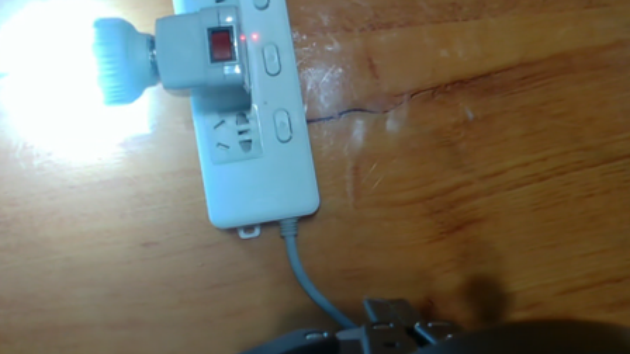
Depth estimate for the bulb holder at pixel column 215, row 54, please.
A) 33 centimeters B) 63 centimeters C) 119 centimeters
A) 33 centimeters
Please tell me the depth of the spot at pixel column 83, row 69 as seen from the camera.
A) 42 centimeters B) 88 centimeters C) 182 centimeters D) 20 centimeters
A) 42 centimeters
Measure how far the bulb holder at pixel column 215, row 54 and the spot at pixel column 445, row 47 are from each other.
A) 10 centimeters B) 17 centimeters
B) 17 centimeters
Depth estimate for the spot at pixel column 207, row 69, please.
A) 15 centimeters B) 23 centimeters C) 33 centimeters D) 10 centimeters
C) 33 centimeters
How much distance lies between the spot at pixel column 242, row 9 and the spot at pixel column 207, row 69, point to point?
A) 32 centimeters B) 16 centimeters C) 8 centimeters
C) 8 centimeters
how far apart the spot at pixel column 159, row 246 and the spot at pixel column 83, row 69
A) 38 centimeters B) 13 centimeters C) 22 centimeters D) 65 centimeters
B) 13 centimeters
depth of the spot at pixel column 414, row 218
A) 28 centimeters B) 43 centimeters C) 18 centimeters
B) 43 centimeters
